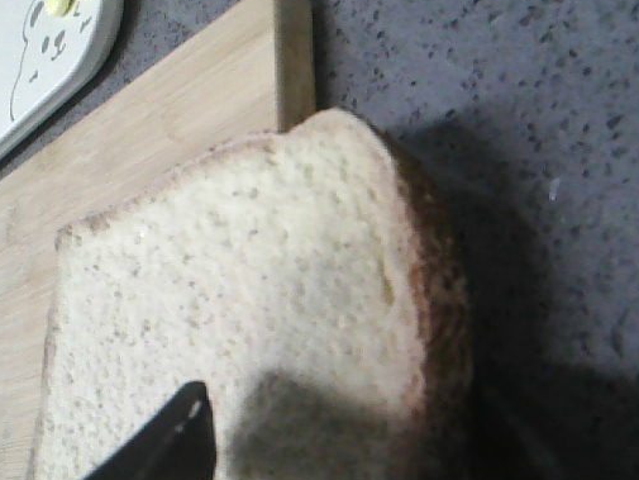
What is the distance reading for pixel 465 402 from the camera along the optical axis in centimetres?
10.6

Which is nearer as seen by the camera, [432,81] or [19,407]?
[432,81]

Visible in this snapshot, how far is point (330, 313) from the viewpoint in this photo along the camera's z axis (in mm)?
119

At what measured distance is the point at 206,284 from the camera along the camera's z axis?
147mm

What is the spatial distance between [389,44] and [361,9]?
20mm

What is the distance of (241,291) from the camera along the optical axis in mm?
138

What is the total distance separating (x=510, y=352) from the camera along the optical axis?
127 millimetres

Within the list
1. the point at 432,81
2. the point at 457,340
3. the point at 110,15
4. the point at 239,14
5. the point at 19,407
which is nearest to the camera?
the point at 457,340

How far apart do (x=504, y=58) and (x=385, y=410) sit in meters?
0.09

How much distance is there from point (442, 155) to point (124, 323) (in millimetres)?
94

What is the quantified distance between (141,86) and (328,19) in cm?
7.9

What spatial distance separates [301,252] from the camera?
0.13 m

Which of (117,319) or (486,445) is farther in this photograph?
(117,319)

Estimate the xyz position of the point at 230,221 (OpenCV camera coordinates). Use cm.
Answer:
(-2.1, -0.4, 14.7)

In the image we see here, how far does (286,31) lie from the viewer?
18.6 cm

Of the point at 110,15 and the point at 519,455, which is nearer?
the point at 519,455

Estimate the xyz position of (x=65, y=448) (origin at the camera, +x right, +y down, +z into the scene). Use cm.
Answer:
(-6.9, 5.7, 17.2)

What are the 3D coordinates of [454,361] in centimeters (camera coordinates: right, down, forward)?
(2.3, 2.1, 10.5)

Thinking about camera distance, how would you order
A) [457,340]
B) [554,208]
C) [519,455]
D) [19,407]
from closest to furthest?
[519,455]
[457,340]
[554,208]
[19,407]

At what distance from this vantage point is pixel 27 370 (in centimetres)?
24.1

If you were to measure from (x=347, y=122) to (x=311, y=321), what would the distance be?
0.135 ft

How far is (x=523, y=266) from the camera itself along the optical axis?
0.13 m

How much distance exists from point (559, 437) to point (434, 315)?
28 millimetres
